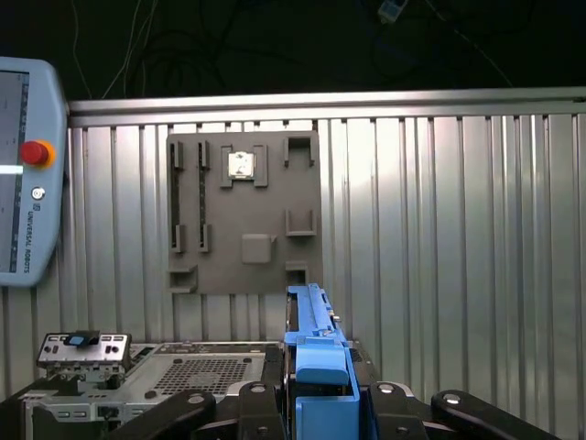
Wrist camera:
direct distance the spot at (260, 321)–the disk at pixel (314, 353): 379 mm
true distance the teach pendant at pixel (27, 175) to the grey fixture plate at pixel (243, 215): 279 mm
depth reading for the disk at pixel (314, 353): 130 mm
